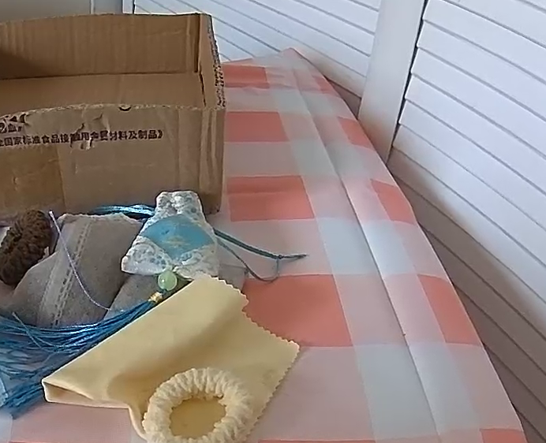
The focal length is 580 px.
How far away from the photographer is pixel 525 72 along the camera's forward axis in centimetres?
40.0

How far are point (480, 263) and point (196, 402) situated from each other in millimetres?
318

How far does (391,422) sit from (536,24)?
0.300m

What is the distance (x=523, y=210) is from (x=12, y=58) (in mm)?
477

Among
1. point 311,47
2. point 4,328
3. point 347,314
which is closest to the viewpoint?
point 4,328

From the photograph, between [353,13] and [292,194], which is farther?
[353,13]

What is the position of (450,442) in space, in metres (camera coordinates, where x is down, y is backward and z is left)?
(0.101, -0.256, -0.087)

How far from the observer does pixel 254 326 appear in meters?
0.295

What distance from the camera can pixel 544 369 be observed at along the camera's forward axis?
1.424ft

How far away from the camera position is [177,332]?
0.262 meters

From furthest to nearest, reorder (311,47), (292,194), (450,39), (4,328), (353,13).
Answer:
(311,47) → (353,13) → (450,39) → (292,194) → (4,328)

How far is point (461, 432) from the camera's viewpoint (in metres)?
0.263

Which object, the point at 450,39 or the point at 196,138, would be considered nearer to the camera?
the point at 196,138

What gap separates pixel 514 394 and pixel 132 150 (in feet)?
1.215

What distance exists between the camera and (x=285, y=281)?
337 mm

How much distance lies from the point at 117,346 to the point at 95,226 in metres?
0.082

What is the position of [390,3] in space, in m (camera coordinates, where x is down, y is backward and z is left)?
(-0.196, -0.494, -0.108)

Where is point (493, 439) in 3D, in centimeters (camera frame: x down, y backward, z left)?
(10.2, -26.1, -11.1)

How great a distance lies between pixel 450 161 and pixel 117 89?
29.9 cm

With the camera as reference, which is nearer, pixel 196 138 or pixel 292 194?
pixel 196 138

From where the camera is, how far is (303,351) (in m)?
0.294

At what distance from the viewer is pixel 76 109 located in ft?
1.038

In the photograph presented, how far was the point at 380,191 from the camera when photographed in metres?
0.434
